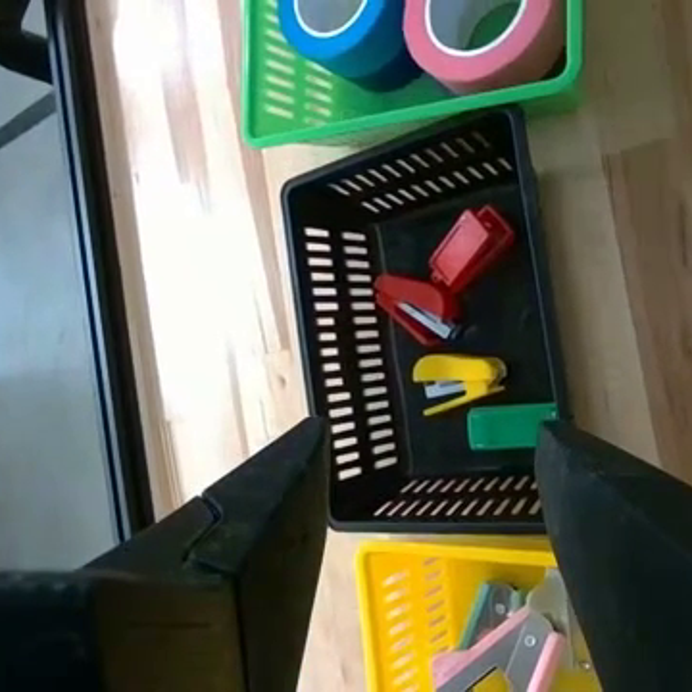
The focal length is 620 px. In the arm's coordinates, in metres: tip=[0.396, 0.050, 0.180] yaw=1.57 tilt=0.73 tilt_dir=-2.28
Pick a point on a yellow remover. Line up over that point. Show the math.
Yellow remover: pixel (456, 381)
Spot straight below the gripper: (643, 433)
Gap right in the picture ~ -0.071 m
Gap up in the picture ~ 0.022 m
Picture right, in the arm's axes = (cos(yaw), sin(yaw)) = (cos(1.57), sin(1.57)) = (0.001, 1.000)
Picture up, in the arm's axes = (-sin(yaw), cos(yaw)) = (-1.000, 0.001)
Move = gap right * picture right + gap up * picture up = -0.071 * (0.001, 1.000) + 0.022 * (-1.000, 0.001) = (-0.022, -0.071) m
New position = tip + move = (0.396, 0.050) + (-0.022, -0.071) = (0.374, -0.021) m
Length of the move = sqrt((-0.022)**2 + (-0.071)**2) = 0.074 m
Lined up before the move (within 0.02 m)? 0.074 >= 0.02, so no
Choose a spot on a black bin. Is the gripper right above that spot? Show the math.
Black bin: pixel (335, 329)
Spot straight below the gripper: (643, 433)
Gap right in the picture ~ -0.122 m
Gap up in the picture ~ 0.047 m
Picture right, in the arm's axes = (cos(yaw), sin(yaw)) = (cos(1.57), sin(1.57)) = (0.001, 1.000)
Picture up, in the arm's axes = (-sin(yaw), cos(yaw)) = (-1.000, 0.001)
Move = gap right * picture right + gap up * picture up = -0.122 * (0.001, 1.000) + 0.047 * (-1.000, 0.001) = (-0.047, -0.122) m
New position = tip + move = (0.396, 0.050) + (-0.047, -0.122) = (0.349, -0.072) m
Length of the move = sqrt((-0.047)**2 + (-0.122)**2) = 0.131 m
Lined up (within 0.02 m)? 0.131 >= 0.02, so no
